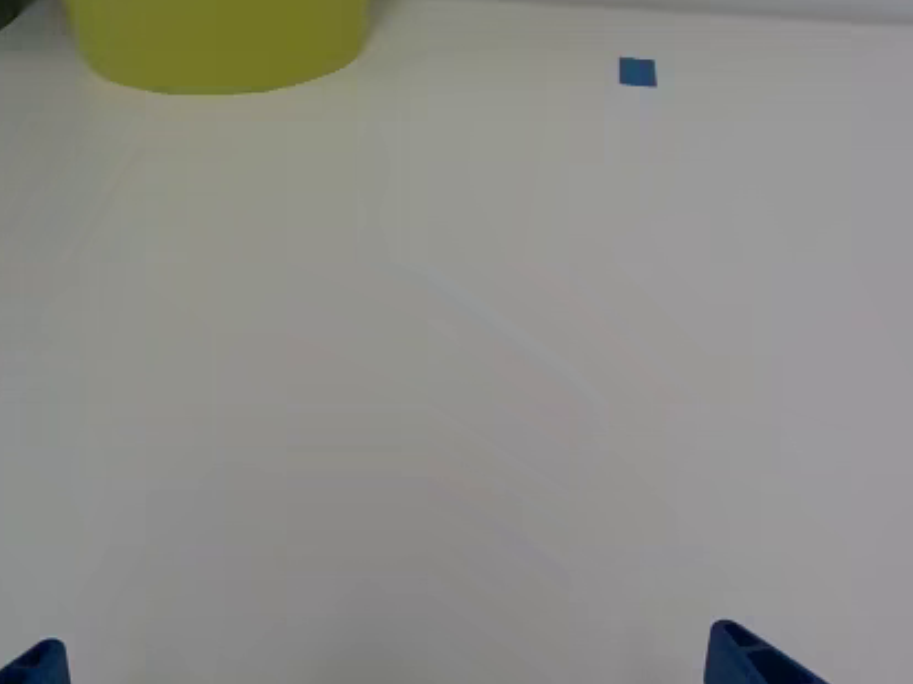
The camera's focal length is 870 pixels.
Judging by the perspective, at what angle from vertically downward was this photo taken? about 53 degrees
